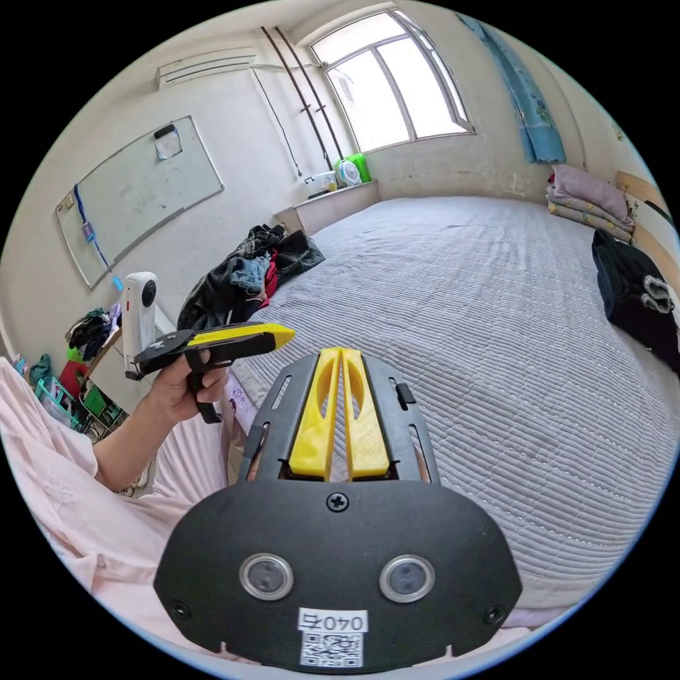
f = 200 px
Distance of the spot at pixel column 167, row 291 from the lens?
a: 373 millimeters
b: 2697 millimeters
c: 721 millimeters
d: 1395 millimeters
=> d
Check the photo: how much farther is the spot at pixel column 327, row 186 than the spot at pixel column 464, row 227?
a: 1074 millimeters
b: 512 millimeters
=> a
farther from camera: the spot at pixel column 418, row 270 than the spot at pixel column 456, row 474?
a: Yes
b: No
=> a
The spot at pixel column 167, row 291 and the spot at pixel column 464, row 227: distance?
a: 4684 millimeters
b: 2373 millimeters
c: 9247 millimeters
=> b
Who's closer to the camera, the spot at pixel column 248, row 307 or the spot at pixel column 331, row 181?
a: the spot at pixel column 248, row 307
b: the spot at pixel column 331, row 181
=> a
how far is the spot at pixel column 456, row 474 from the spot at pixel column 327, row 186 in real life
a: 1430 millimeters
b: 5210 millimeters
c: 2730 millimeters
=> c
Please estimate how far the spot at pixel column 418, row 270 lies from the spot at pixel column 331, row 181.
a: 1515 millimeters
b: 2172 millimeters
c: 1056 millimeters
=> b
